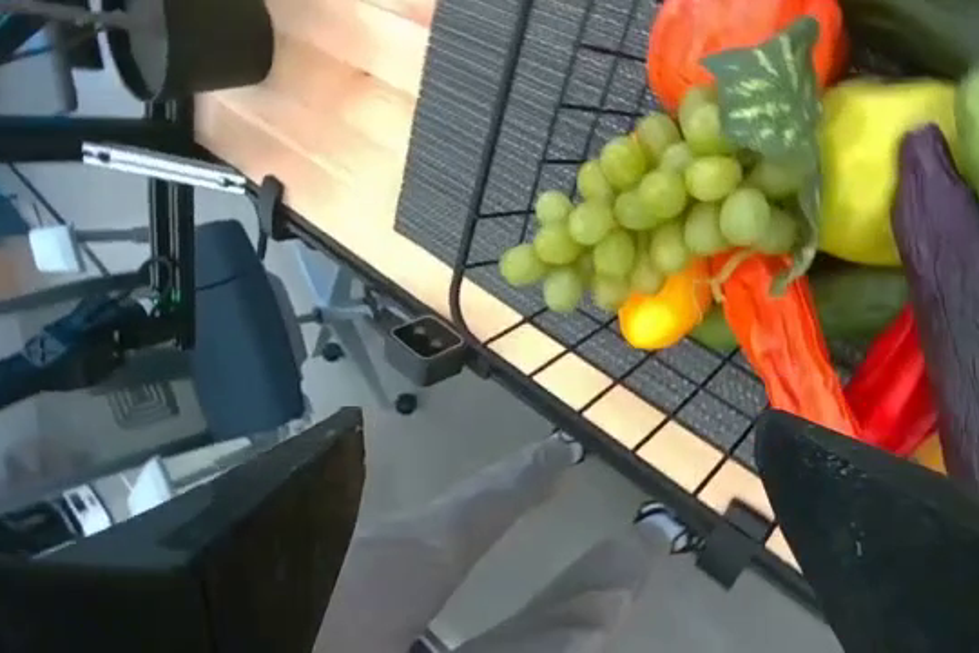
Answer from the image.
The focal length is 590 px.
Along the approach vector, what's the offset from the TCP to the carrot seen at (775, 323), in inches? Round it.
5

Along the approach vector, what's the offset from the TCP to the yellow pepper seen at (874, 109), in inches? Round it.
5

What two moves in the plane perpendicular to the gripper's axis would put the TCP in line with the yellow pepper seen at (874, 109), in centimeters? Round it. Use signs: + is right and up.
(12, 6)

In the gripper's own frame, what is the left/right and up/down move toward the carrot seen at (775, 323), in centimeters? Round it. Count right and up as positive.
(9, -2)

